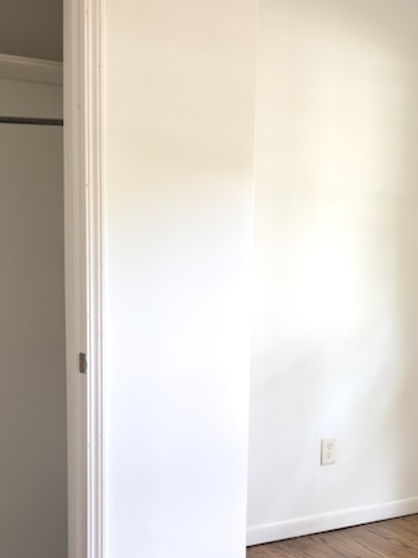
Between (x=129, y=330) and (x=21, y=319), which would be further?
(x=21, y=319)

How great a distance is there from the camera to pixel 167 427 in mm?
2645

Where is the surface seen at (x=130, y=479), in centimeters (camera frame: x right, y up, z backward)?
(-23, -60, -258)

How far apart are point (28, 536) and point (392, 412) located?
181 cm

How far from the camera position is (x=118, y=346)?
8.33 feet

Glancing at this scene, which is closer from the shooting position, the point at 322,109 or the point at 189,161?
the point at 189,161

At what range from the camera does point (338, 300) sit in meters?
3.89

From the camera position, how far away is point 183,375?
105 inches

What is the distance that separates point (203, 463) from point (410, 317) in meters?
1.76

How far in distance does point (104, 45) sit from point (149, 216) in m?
0.48

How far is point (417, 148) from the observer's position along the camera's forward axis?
409 cm

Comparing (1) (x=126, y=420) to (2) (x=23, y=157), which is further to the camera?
(2) (x=23, y=157)

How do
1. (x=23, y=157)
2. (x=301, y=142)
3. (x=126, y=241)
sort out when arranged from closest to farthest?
(x=126, y=241)
(x=23, y=157)
(x=301, y=142)

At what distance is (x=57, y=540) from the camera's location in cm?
325

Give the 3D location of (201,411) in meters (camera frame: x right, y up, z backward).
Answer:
(-0.02, -0.42, -2.71)

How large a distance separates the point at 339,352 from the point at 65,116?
1866mm

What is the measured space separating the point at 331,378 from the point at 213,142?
157 centimetres

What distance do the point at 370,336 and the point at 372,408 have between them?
347 mm

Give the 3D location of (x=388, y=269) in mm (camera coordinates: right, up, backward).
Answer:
(841, 47, -4034)

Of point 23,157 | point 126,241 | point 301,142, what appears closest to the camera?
point 126,241

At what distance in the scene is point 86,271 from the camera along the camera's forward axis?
2.48 m

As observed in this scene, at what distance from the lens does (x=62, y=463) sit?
3.28 metres

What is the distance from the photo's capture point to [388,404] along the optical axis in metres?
4.07
